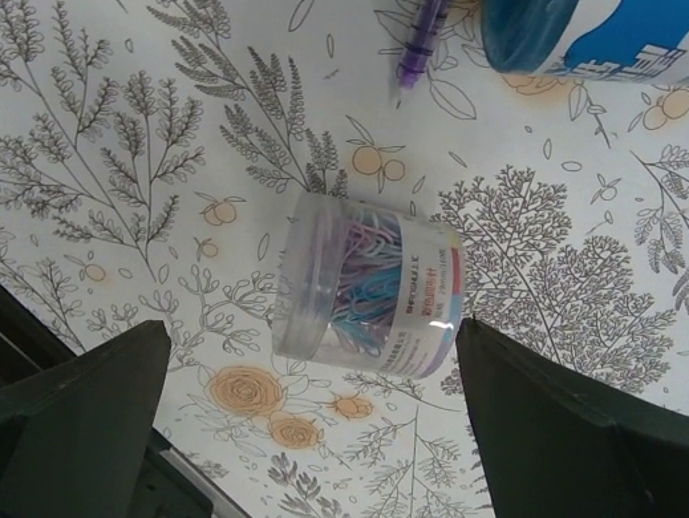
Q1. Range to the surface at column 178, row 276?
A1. 22.6 cm.

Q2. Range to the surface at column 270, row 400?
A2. 27.3 cm.

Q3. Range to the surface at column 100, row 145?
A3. 19.1 cm.

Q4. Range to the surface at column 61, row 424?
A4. 8.4 cm.

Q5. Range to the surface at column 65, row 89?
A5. 17.8 cm.

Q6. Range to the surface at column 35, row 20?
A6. 16.5 cm.

